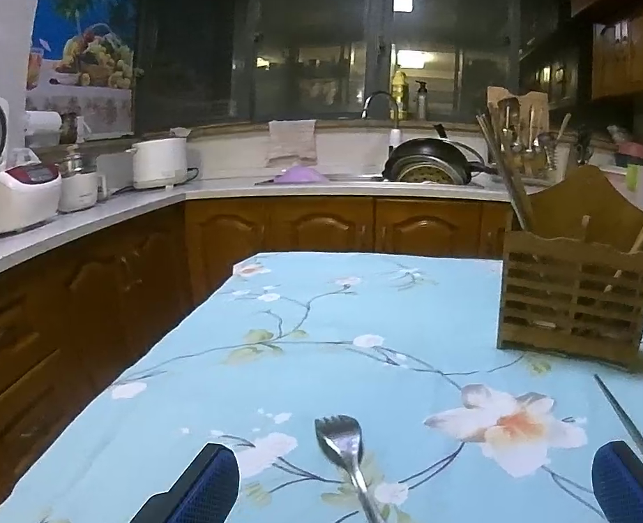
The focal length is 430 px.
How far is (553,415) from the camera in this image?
0.269 metres

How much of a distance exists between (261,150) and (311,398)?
71.50 inches

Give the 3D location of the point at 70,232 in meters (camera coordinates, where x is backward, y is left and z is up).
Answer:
(-0.959, 0.643, 0.095)

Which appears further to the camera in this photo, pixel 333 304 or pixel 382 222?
pixel 382 222

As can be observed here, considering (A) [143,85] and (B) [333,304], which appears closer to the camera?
(B) [333,304]

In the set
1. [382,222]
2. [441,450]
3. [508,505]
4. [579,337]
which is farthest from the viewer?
[382,222]

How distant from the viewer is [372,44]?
75.49 inches

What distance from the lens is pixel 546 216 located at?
38.7 centimetres

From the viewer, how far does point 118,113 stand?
6.684 ft

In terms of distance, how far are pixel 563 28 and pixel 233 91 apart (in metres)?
1.699

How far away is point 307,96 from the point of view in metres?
2.043

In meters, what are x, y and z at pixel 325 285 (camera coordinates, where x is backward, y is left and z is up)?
(-0.576, -0.005, -0.032)

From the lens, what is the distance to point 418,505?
20.5cm

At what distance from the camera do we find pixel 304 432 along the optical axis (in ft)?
0.911

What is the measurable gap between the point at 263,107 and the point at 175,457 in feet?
6.802

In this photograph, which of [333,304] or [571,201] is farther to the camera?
[333,304]

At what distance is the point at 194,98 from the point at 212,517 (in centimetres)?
237.3

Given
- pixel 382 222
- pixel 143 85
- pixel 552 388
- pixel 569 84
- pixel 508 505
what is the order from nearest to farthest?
pixel 508 505 → pixel 552 388 → pixel 382 222 → pixel 569 84 → pixel 143 85

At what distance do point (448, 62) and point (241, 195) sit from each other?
1190 millimetres

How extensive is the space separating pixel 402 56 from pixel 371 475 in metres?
2.049

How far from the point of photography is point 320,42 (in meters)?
1.978

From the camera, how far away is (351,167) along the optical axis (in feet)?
6.315

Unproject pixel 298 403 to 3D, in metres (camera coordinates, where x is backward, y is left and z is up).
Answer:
(-0.312, 0.020, -0.105)
